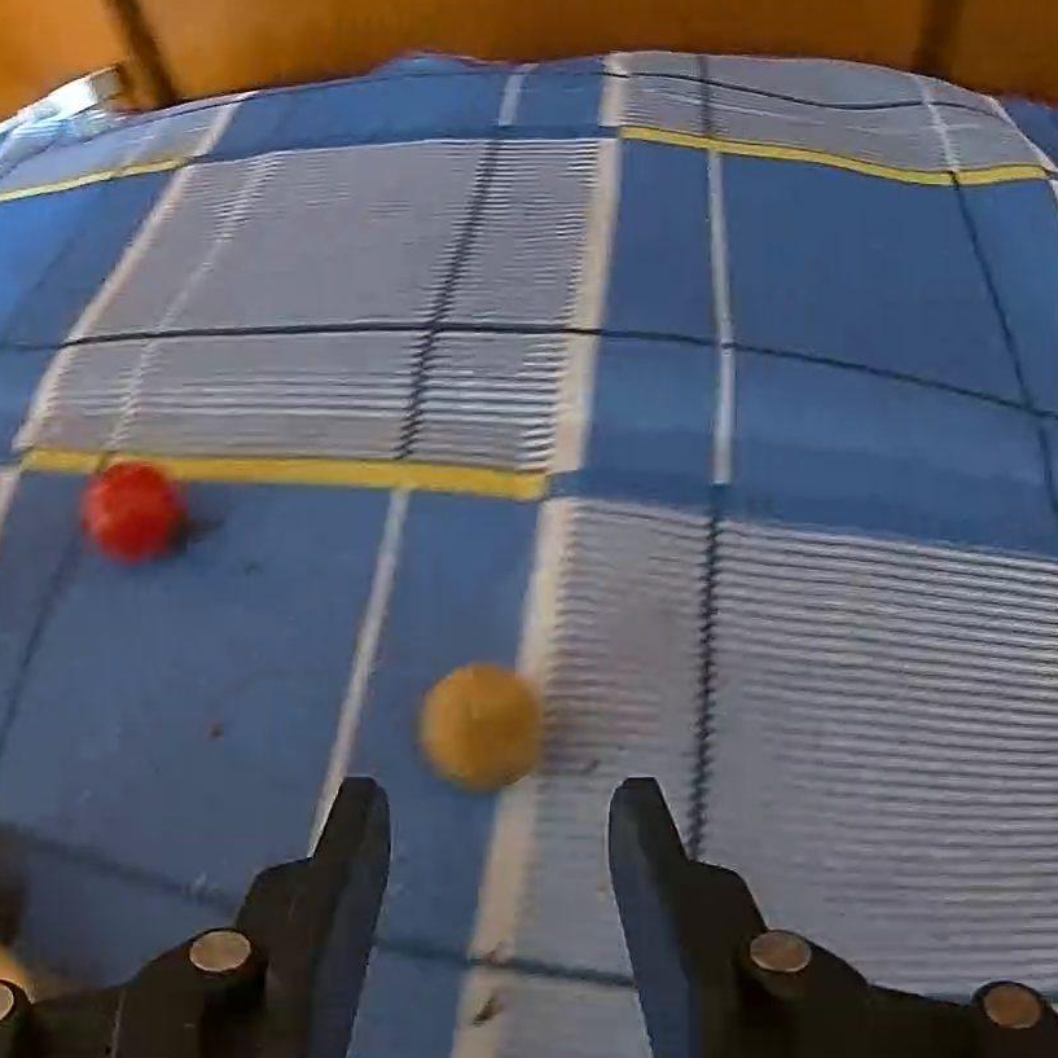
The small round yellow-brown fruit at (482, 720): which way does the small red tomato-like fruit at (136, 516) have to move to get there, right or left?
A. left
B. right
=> B
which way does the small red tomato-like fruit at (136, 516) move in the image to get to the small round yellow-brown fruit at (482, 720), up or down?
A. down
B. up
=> A
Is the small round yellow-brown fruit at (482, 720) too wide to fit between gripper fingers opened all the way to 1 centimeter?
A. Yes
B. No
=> A
